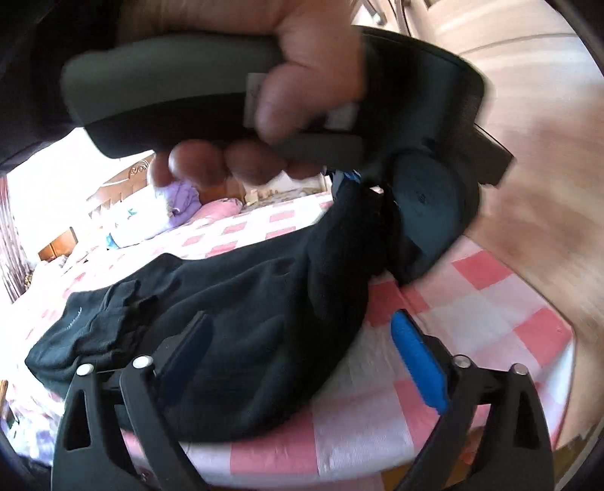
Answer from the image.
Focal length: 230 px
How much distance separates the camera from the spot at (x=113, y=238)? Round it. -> 121 centimeters, roughly.
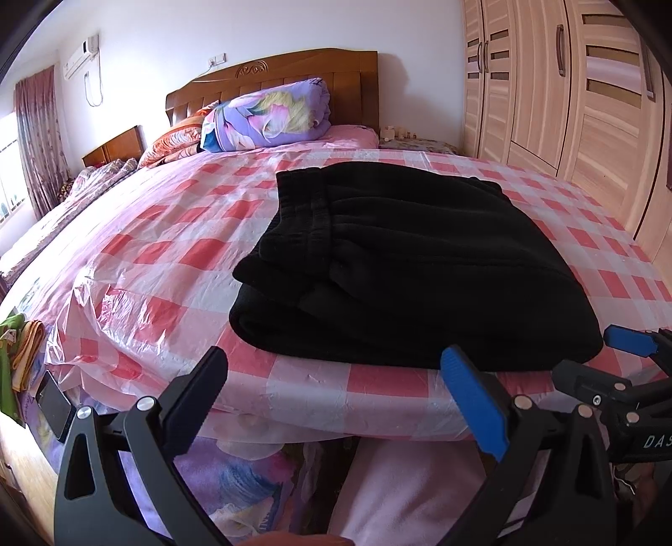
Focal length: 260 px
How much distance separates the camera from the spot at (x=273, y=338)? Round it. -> 19 centimeters, roughly.
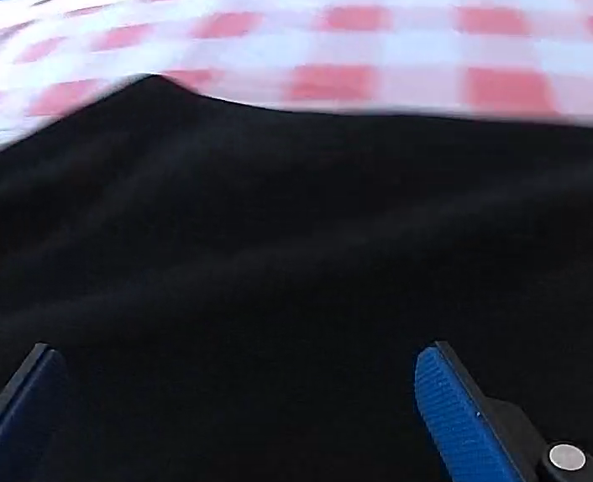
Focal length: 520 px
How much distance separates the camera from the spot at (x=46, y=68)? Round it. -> 44 centimeters, roughly.
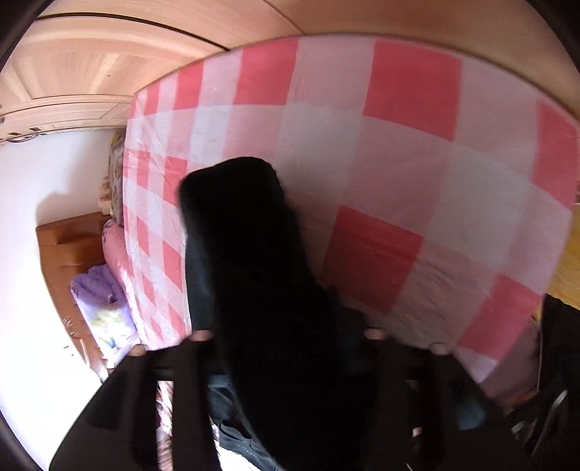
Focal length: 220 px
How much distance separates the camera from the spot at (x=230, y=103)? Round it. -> 14 centimeters, roughly.
